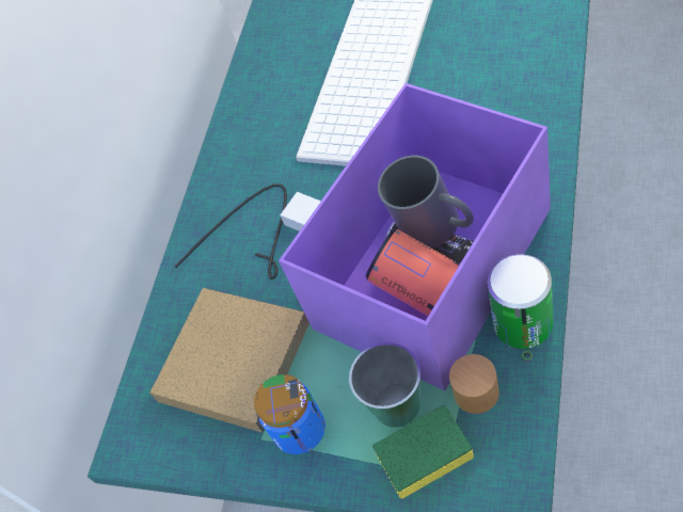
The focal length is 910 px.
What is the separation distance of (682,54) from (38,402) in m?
1.892

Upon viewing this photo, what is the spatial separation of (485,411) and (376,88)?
1.819 feet

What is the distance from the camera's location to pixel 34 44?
1.272 m

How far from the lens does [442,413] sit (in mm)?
1067

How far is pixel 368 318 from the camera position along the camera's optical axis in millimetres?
1056

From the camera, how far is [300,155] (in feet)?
4.451

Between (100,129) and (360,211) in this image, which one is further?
(100,129)

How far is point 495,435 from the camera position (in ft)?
3.515

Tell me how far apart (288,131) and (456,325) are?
49.1cm

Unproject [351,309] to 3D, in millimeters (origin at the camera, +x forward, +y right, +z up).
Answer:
(1064, 12, -63)

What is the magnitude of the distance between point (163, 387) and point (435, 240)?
1.297 feet

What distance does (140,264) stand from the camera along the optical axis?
1.590 metres

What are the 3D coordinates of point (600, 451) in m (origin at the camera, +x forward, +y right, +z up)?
(1.884, 0.540, -0.409)

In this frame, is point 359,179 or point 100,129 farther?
point 100,129

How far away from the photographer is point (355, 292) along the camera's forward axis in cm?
101.8

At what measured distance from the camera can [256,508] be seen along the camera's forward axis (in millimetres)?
1977

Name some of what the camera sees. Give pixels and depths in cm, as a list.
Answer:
- cylinder [474,383]: 105.9 cm
- jar [289,414]: 103.5 cm
- can [521,301]: 103.7 cm
- mug [428,214]: 108.6 cm

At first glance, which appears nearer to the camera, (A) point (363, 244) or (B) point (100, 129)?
(A) point (363, 244)
